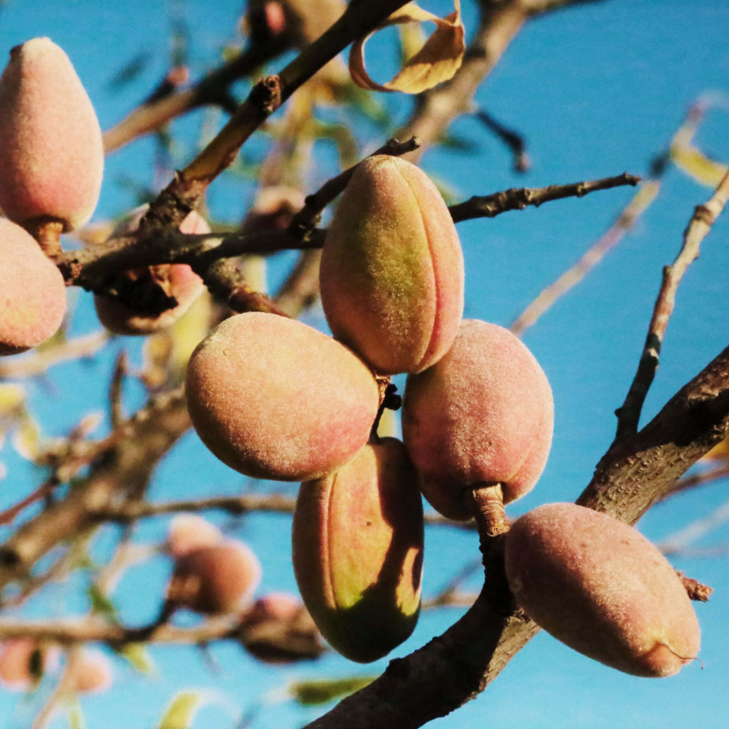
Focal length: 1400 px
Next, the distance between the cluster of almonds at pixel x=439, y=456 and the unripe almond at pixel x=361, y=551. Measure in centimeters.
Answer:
About 2.1 centimeters.
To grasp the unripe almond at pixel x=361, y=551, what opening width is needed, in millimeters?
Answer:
My estimate is 22 millimeters.
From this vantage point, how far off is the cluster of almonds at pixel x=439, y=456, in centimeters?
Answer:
Estimated at 23.9 centimeters.
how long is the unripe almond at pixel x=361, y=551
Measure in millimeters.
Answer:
Around 37 millimeters, longest side.
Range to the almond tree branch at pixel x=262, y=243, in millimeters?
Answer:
About 258 millimeters.
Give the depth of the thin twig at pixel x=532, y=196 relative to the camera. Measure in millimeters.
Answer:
Roughly 240 millimeters from the viewpoint.
